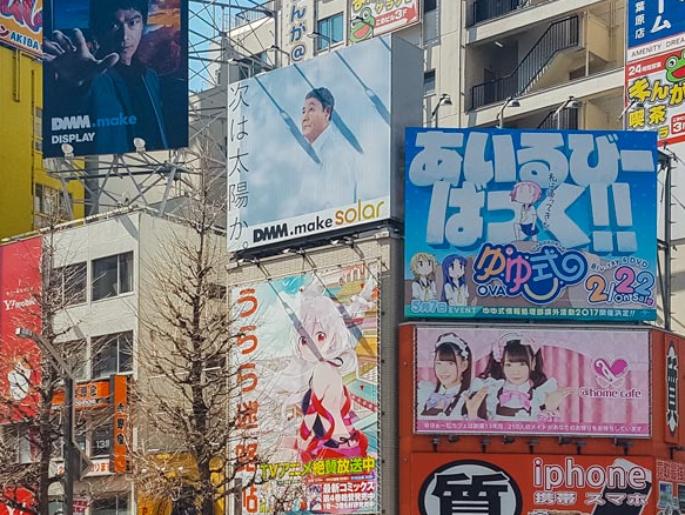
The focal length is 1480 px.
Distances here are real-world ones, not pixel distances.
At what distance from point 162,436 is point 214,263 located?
610 centimetres

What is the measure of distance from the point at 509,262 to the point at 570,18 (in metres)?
14.4

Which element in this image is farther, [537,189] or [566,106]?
[566,106]

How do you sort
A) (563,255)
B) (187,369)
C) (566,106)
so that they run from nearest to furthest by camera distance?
(187,369)
(563,255)
(566,106)

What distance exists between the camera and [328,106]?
48402mm

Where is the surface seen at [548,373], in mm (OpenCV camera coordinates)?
(6229, 3506, 44880)

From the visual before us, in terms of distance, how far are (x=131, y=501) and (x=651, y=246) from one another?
19959mm

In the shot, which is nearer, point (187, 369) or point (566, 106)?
point (187, 369)

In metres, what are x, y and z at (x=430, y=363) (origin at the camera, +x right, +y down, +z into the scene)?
(2.68, 3.23, 45.00)

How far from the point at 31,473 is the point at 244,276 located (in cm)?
1086

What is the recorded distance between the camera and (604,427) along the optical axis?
44.6m

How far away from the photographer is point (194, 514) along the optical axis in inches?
1901

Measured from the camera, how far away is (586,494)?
44227 mm

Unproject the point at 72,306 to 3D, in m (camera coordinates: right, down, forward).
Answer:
(-9.85, 1.78, 54.00)

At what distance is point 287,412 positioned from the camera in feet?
155

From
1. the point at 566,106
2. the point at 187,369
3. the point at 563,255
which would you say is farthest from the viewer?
the point at 566,106

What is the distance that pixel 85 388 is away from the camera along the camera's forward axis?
153 ft

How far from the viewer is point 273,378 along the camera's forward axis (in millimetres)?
47783

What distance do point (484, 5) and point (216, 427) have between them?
27.0m

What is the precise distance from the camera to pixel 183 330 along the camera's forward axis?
39.8 metres

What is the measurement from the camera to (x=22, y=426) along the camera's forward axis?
149ft

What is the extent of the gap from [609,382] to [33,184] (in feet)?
94.6

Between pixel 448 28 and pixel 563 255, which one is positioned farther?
pixel 448 28
